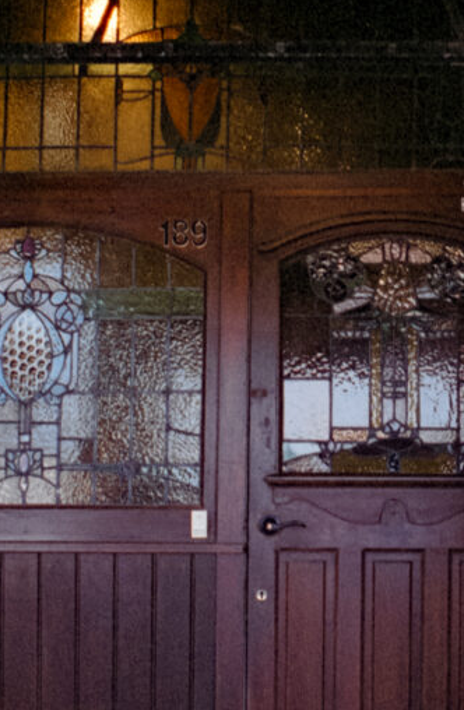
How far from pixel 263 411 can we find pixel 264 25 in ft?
4.57

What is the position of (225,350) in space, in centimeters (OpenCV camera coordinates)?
(-2, -1, 367)

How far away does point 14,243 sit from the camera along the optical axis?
377 cm

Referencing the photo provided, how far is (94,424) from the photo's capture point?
3.69 metres

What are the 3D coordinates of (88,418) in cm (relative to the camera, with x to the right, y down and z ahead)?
(-50, 23, 369)

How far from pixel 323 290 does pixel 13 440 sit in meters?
1.22

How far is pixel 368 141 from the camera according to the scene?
3.75 meters

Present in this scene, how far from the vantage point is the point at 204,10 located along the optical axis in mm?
3833

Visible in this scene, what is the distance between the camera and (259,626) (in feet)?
11.8

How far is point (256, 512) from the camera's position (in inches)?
143

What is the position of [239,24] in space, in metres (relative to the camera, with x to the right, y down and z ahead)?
(0.03, -1.18, 3.83)

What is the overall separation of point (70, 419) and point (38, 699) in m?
0.98

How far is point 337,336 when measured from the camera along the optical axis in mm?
3705

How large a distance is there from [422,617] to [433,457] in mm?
560

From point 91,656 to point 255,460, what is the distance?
0.89m

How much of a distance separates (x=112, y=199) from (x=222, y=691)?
1763 millimetres

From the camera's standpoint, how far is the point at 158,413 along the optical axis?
3685mm

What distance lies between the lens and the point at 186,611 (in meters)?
3.61
